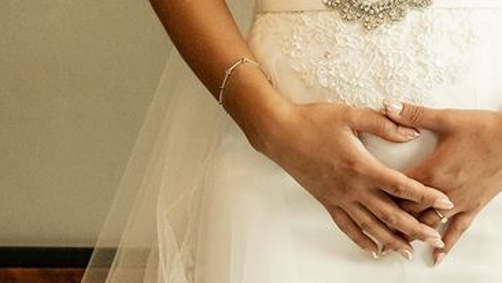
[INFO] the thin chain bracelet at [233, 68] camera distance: 1.79 metres
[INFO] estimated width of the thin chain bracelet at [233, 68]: 0.05 metres
